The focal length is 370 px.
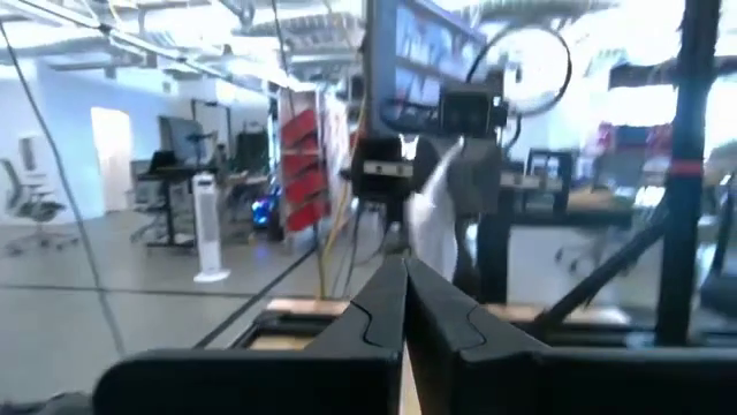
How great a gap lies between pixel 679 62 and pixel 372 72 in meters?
0.60

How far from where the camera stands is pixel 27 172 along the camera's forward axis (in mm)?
3675

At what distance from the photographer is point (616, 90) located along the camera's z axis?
2.44m

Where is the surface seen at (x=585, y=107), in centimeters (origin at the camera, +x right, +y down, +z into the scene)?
(141.9, -68.4, 245.5)

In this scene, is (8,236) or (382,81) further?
(8,236)

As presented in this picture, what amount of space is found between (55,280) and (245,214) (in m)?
1.79

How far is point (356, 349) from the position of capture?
5.6cm

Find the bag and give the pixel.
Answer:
[432,213]

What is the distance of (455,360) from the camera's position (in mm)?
61

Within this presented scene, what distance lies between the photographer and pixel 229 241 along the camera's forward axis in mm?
4316

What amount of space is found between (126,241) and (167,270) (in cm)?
126.4

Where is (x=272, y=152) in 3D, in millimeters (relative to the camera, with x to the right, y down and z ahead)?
(-1179, -692, 4436)

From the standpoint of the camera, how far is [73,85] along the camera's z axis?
12.530 ft

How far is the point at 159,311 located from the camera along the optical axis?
263.8cm

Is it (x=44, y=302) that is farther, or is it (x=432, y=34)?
(x=44, y=302)

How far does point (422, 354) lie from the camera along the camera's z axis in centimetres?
8.3

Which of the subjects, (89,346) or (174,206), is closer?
(89,346)

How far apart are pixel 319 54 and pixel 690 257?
13.398ft
